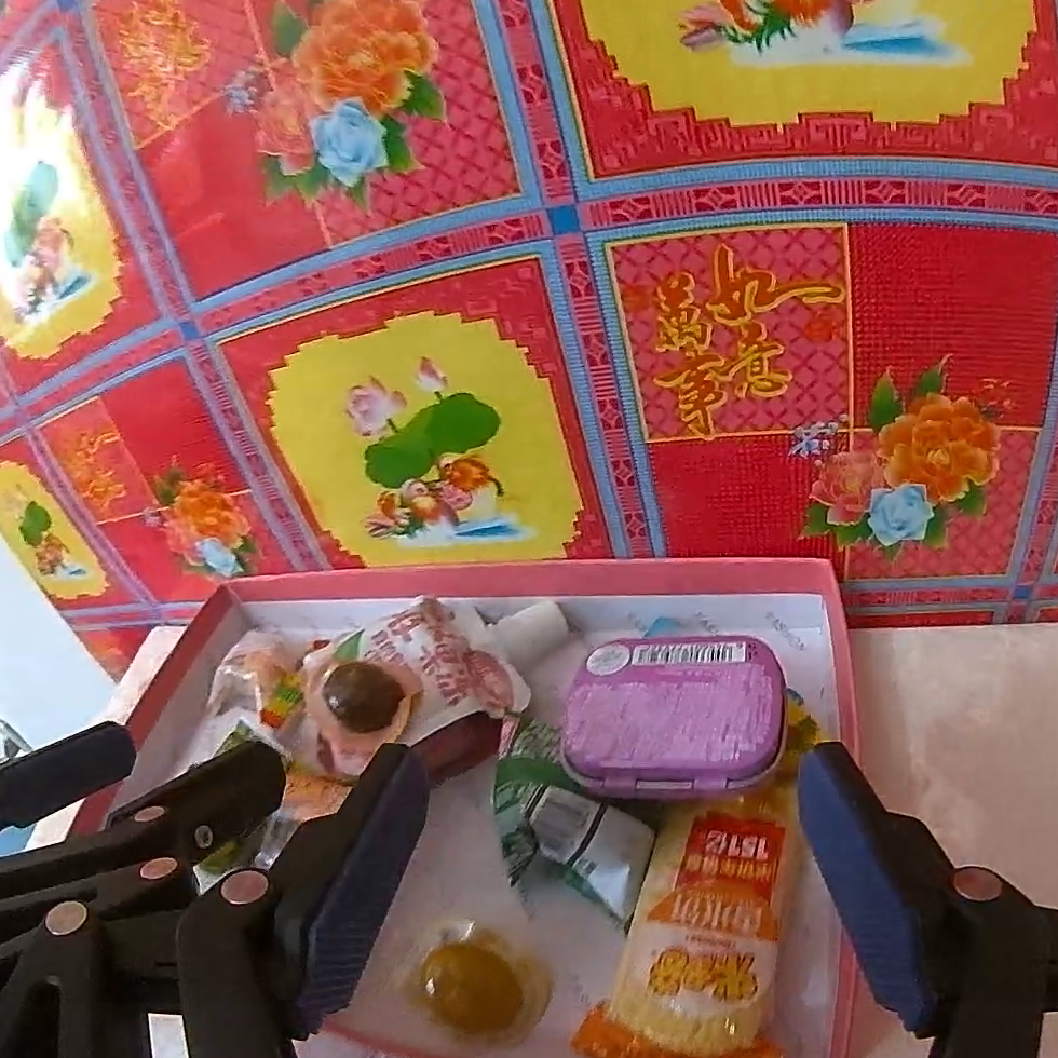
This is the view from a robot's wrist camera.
How wide must the gripper open to fit around the purple tin @ <665, 719>? [inches] Leave out the unit.
2.2
